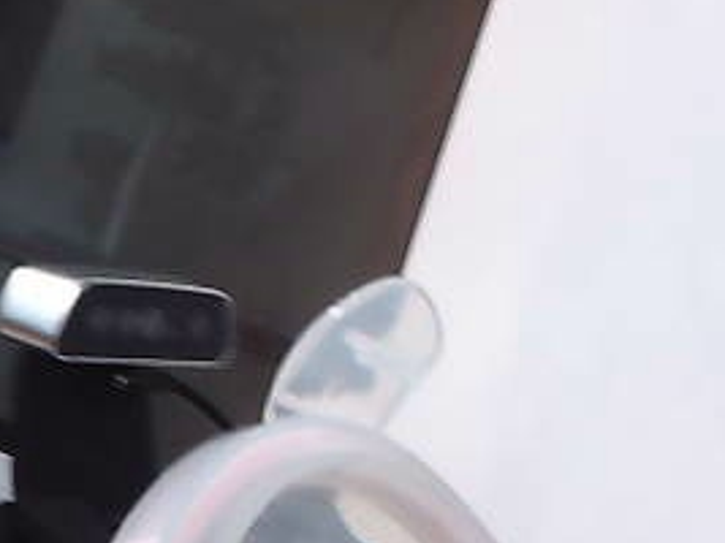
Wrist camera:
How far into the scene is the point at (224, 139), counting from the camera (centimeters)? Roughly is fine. 281 centimeters
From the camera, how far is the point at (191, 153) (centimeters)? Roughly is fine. 279 centimeters
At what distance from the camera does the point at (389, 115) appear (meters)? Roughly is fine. 2.88 meters
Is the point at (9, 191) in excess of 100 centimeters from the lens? yes
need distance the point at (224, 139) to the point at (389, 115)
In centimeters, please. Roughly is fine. 39 centimeters
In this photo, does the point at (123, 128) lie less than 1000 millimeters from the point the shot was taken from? no
